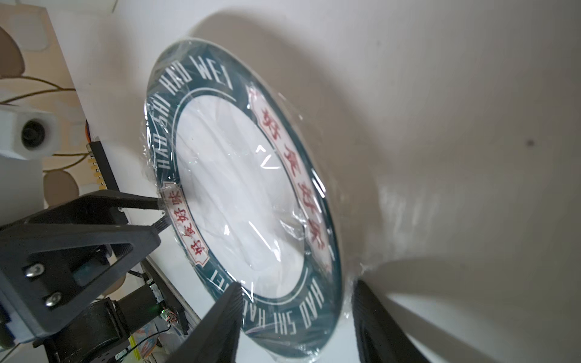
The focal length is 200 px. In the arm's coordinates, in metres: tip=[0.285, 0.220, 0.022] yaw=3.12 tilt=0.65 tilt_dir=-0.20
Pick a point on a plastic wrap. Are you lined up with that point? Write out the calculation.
Plastic wrap: pixel (241, 187)
Spot straight below the gripper: (308, 277)
Error right in the image ≈ -0.048 m
Error up in the image ≈ 0.035 m
Image right, in the arm's axes = (cos(yaw), sin(yaw)) = (cos(3.12), sin(3.12)) = (-1.000, 0.022)
Image up, in the arm's axes = (-sin(yaw), cos(yaw)) = (-0.022, -1.000)
Move = error right × image right + error up × image up = -0.048 × (-1.000, 0.022) + 0.035 × (-0.022, -1.000) = (0.047, -0.036) m
Target = tip + move = (0.285, 0.220) + (0.047, -0.036) = (0.332, 0.184) m
Distance to move = √(0.047² + (-0.036)²) = 0.059 m
Lined up (within 0.02 m)? 0.059 ≥ 0.02, so no
